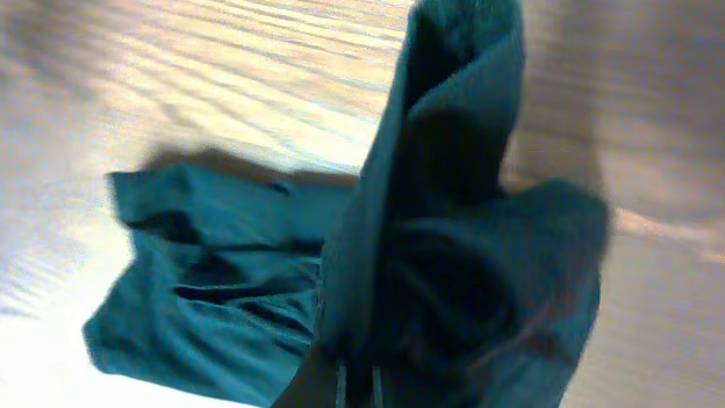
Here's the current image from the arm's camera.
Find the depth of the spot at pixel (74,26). about 11.0 in
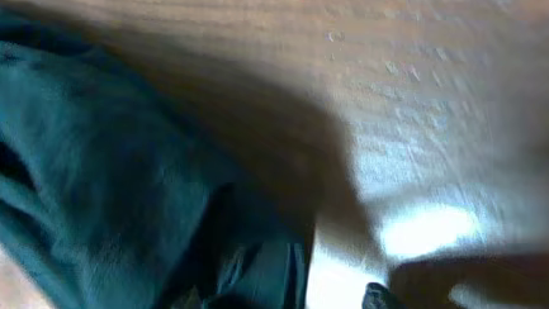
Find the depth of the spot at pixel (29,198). about 8.3 in
